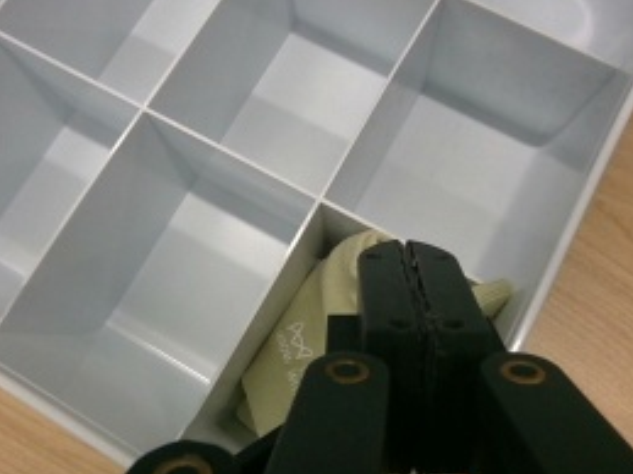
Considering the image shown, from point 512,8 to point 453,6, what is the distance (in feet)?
0.231

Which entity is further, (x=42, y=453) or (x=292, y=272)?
(x=42, y=453)

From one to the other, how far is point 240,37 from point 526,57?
0.324 feet

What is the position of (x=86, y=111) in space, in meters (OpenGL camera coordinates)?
(-0.087, 0.048, -0.211)

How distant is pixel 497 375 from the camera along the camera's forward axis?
6.9 centimetres

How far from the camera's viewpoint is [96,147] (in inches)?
8.84

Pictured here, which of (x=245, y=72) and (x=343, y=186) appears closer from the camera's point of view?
(x=343, y=186)

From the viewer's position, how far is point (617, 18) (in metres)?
0.206

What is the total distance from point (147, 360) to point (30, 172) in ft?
0.305

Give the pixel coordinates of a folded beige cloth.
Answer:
(311,350)

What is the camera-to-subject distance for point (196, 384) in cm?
19.5

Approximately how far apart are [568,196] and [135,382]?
0.149 m

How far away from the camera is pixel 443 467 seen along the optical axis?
0.253 ft

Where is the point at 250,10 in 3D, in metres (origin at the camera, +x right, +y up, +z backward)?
(-0.023, 0.080, -0.191)

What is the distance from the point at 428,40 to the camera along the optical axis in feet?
0.583

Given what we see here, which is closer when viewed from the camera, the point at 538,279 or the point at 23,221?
the point at 538,279

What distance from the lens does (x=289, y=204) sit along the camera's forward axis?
0.564ft

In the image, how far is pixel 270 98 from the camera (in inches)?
8.76
